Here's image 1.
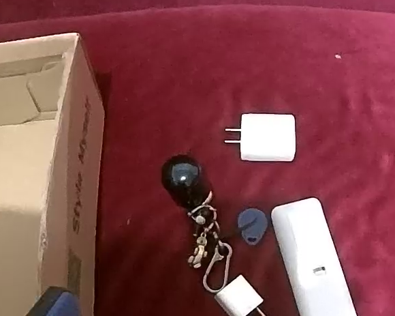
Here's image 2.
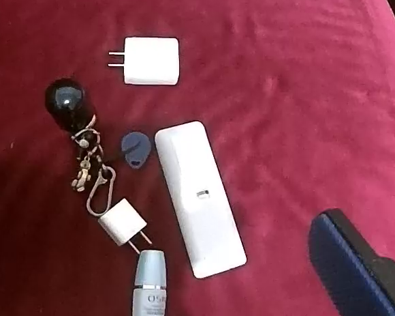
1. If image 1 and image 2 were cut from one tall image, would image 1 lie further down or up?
Up
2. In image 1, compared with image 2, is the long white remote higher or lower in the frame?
Lower
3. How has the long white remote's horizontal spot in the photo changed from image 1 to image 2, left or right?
Left
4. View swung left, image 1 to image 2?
No
